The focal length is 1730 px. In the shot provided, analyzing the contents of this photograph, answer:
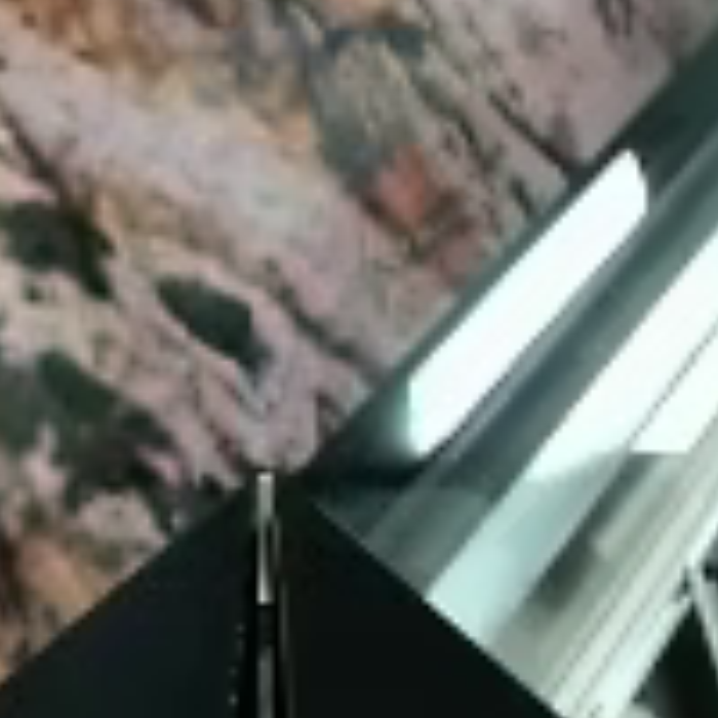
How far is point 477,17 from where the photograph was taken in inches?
26.02

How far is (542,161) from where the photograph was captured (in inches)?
27.76

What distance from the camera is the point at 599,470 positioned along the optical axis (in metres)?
0.739

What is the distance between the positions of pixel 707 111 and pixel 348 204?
270 mm

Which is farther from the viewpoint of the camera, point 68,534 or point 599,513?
point 599,513

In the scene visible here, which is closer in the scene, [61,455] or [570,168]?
[61,455]

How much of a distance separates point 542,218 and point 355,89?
132mm

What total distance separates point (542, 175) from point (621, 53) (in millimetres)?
82

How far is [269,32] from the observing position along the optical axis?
56.8 cm

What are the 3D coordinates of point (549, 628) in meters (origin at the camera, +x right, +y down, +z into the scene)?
(0.078, 0.111, 0.724)

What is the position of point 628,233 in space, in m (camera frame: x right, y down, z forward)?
(0.118, -0.055, 0.765)

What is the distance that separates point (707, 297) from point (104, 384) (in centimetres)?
38.0

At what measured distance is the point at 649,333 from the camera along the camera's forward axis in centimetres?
76.9

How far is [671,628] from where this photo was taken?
760mm

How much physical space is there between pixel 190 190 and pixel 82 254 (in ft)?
0.167

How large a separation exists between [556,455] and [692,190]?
0.168 metres

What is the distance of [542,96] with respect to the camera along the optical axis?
701 mm

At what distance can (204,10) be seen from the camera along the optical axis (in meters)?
0.542

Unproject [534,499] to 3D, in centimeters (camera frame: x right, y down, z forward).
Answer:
(7.0, 5.6, 70.1)

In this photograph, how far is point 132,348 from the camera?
52.7 cm

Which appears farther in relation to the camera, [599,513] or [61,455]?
[599,513]
